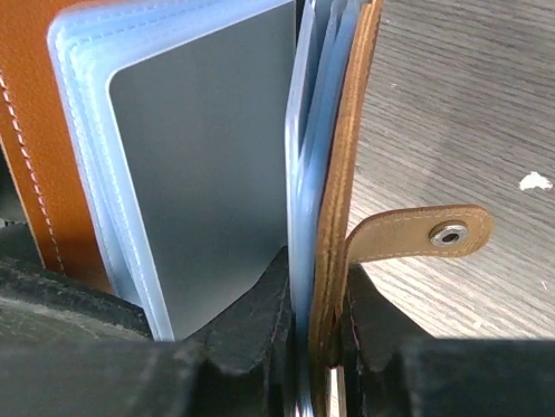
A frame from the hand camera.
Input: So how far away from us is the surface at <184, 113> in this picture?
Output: It's about 9 cm away.
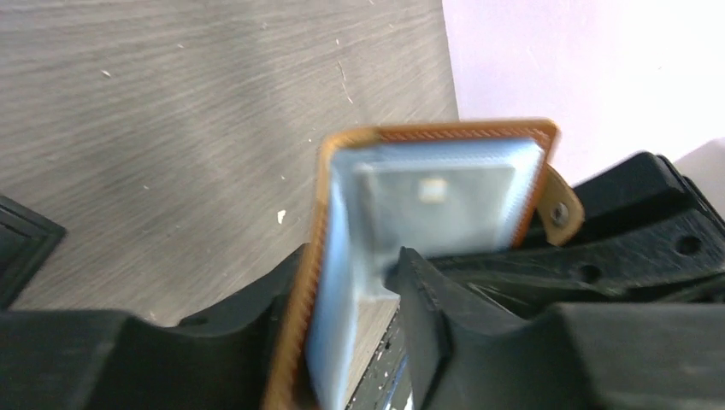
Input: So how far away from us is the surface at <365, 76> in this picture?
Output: It's about 37 cm away.
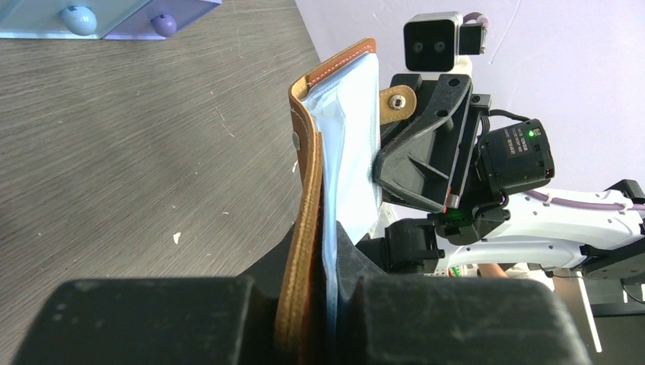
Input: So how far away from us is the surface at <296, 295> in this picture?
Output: It's about 6 cm away.
